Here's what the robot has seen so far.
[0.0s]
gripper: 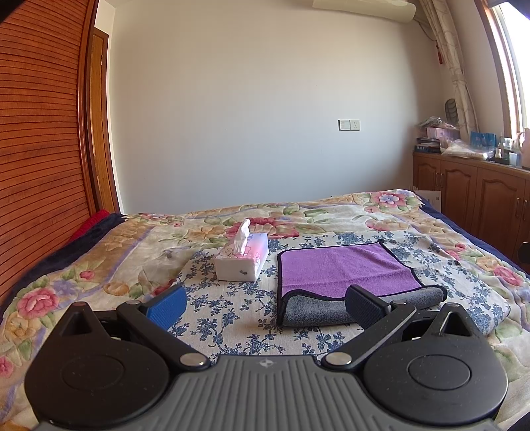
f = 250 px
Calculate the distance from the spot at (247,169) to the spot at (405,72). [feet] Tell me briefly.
Just about 5.2 ft.

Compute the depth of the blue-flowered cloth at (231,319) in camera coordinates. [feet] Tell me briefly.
About 1.3 ft from the camera.

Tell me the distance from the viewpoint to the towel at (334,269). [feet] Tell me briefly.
Somewhere near 1.7 ft.

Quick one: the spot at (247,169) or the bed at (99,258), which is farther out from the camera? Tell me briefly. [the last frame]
Probably the spot at (247,169).

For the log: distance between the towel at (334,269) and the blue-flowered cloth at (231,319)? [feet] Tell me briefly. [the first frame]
roughly 0.8 ft

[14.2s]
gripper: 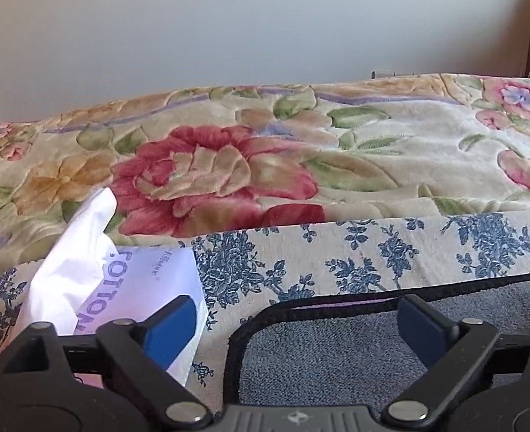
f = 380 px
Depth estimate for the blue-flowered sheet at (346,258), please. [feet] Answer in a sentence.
That's 0.9 ft.

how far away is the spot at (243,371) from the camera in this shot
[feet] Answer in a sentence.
That's 0.7 ft.

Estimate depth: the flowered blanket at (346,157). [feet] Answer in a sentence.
Its depth is about 1.5 ft.

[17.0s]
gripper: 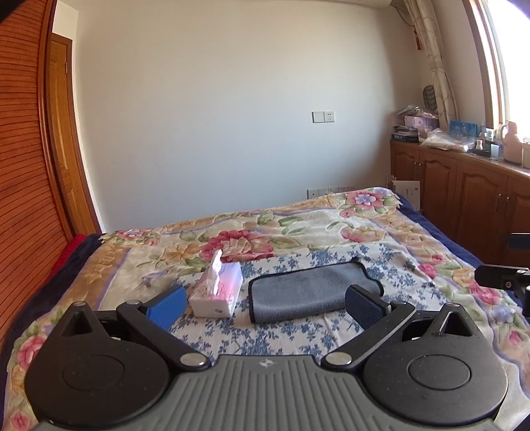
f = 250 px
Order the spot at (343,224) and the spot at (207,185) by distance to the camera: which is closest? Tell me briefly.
The spot at (343,224).

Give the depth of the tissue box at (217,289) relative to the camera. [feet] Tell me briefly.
Approximately 1.7 ft.

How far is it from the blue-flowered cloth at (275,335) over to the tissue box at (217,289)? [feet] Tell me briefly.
Looks like 0.5 ft.

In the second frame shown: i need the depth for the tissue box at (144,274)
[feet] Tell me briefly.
Depth: 0.6 ft.

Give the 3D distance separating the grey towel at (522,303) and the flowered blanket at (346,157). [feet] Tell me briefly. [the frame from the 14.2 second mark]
1.0 ft or so.

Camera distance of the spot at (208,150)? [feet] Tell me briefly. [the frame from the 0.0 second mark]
Close to 5.8 ft.

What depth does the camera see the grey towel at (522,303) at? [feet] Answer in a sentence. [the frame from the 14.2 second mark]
The depth is 0.7 ft.

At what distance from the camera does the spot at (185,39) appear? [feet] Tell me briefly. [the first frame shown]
Approximately 4.7 ft.

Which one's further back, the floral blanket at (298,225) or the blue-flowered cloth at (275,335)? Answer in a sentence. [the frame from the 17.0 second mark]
That would be the floral blanket.

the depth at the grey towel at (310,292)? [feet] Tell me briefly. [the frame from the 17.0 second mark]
Maybe 1.8 ft.

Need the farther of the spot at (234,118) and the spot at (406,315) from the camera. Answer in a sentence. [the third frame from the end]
The spot at (234,118) is further away.

